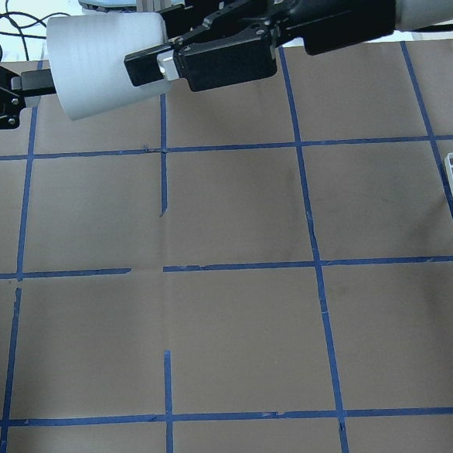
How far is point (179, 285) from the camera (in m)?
0.869
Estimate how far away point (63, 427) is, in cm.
78.8
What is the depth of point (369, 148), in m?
0.954
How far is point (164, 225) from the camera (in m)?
0.915
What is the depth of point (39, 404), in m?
0.801
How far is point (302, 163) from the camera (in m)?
0.951
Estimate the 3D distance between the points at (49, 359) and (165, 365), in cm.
17.9
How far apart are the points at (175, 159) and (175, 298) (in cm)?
26.8
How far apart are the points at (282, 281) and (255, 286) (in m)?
0.044
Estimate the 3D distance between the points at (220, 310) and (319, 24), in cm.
54.9
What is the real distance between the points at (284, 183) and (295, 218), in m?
0.073
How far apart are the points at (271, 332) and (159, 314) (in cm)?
17.6
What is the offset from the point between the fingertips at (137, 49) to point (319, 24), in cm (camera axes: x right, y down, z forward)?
11.8, 1.2, -6.8
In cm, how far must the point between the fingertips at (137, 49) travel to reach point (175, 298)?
49.7
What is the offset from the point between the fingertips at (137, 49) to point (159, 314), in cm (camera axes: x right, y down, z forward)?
2.2, 23.1, 44.3
